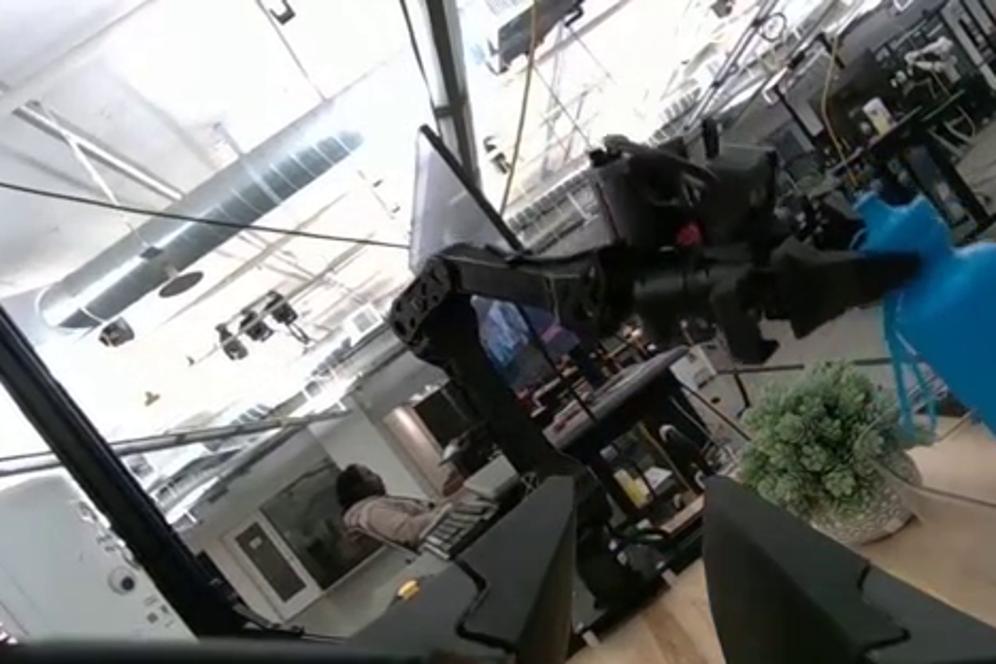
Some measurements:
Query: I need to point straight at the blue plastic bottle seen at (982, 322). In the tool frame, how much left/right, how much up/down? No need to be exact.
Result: 0.22 meters to the right and 0.05 meters down
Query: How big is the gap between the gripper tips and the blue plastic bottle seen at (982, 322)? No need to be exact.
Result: 0.35 meters
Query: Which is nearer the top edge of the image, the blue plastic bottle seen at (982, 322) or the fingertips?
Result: the blue plastic bottle seen at (982, 322)
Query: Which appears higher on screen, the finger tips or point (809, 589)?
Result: the finger tips
